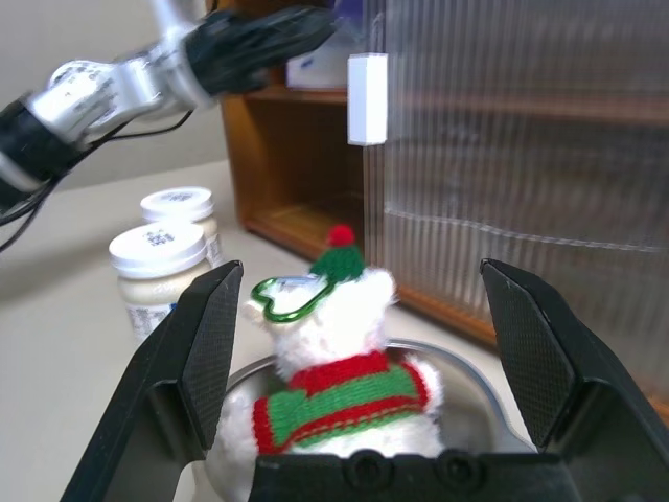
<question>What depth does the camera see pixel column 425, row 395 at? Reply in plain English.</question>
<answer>From the viewpoint of this photo, pixel column 425, row 395 is 0.21 metres away.</answer>
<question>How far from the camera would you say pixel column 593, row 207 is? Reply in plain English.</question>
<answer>Pixel column 593, row 207 sits 0.21 metres from the camera.</answer>
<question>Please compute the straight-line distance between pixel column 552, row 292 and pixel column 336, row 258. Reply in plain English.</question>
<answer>The actual distance between pixel column 552, row 292 and pixel column 336, row 258 is close to 0.14 metres.</answer>
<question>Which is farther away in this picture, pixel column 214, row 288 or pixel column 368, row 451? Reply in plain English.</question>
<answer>Of pixel column 214, row 288 and pixel column 368, row 451, the more remote from the camera is pixel column 214, row 288.</answer>
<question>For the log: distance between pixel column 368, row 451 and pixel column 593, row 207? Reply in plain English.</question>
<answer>distance from pixel column 368, row 451 to pixel column 593, row 207 is roughly 0.21 metres</answer>
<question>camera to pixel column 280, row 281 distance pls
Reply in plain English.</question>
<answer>The z-distance from the camera to pixel column 280, row 281 is 0.21 metres.</answer>
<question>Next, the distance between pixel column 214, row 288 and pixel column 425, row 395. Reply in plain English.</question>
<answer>Taking depth into account, pixel column 214, row 288 and pixel column 425, row 395 are 0.15 metres apart.</answer>
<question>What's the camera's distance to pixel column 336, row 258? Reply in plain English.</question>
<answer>From the viewpoint of this photo, pixel column 336, row 258 is 0.21 metres away.</answer>
